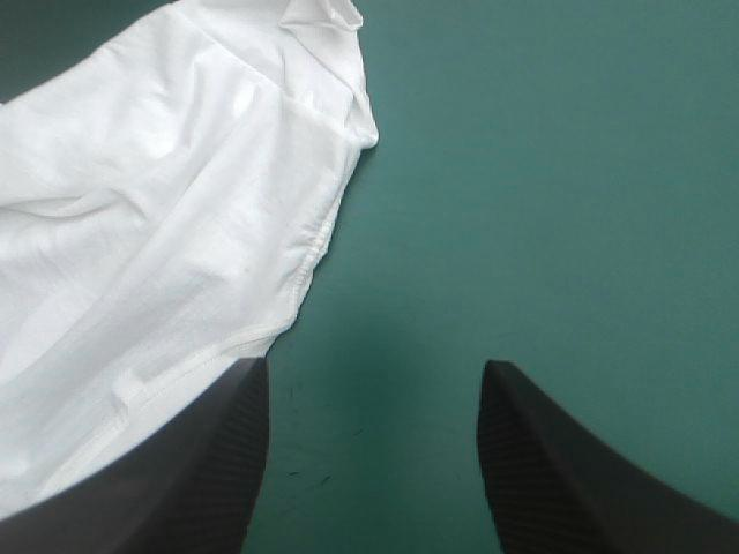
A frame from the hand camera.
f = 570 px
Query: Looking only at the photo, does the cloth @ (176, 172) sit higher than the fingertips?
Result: Yes.
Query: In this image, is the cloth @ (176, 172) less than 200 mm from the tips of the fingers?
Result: No.
